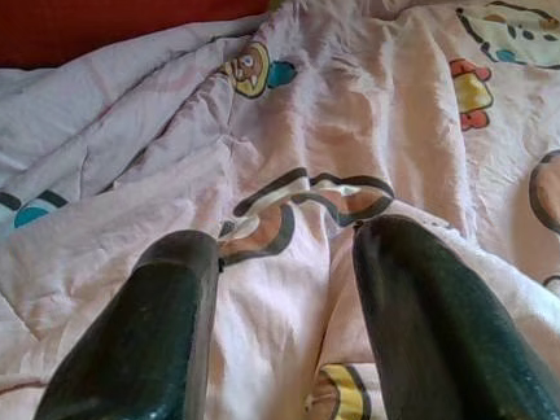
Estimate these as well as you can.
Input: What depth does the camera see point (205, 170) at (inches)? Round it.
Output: It's roughly 18 in from the lens.
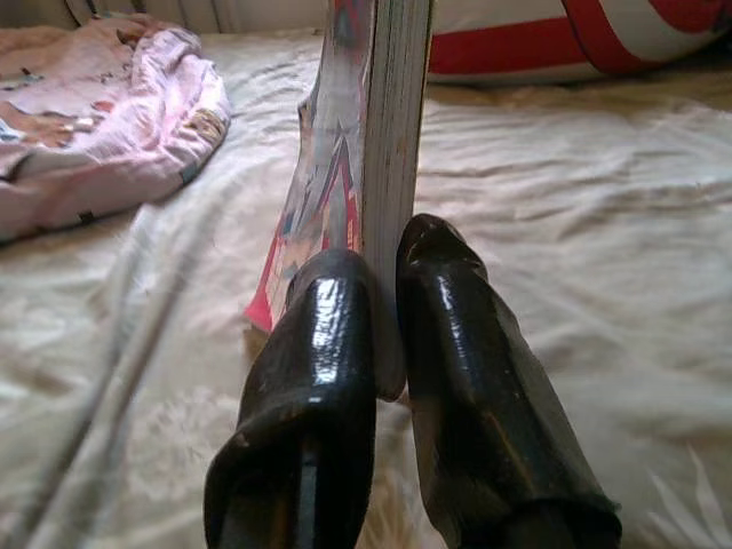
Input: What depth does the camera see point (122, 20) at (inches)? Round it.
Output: It's roughly 41 in from the lens.
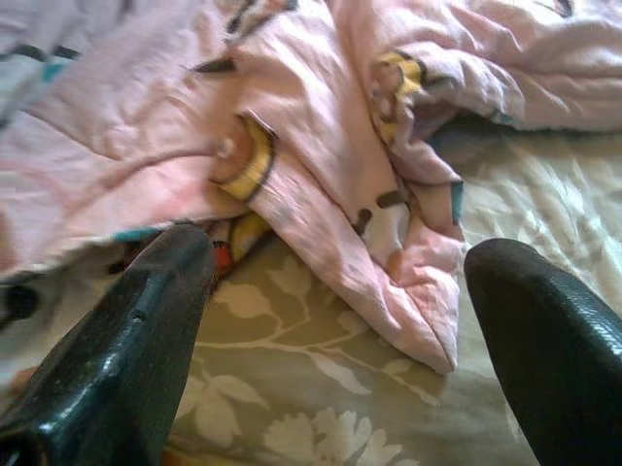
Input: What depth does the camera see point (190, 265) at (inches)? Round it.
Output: It's roughly 3 in from the lens.
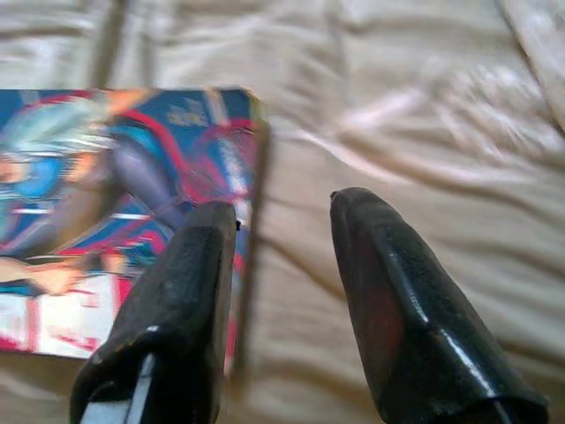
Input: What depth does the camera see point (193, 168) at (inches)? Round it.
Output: It's roughly 8 in from the lens.
